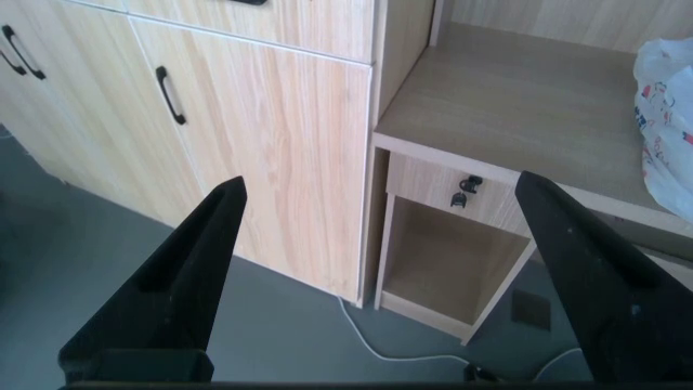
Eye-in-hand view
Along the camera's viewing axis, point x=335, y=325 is 1.076 m out.
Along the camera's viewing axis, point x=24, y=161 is 1.533 m out.
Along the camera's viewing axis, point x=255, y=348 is 1.040 m out.
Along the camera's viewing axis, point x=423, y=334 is 1.052 m out.
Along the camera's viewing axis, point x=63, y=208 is 1.381 m out.
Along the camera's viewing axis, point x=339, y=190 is 0.702 m out.
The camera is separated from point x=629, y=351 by 0.077 m.
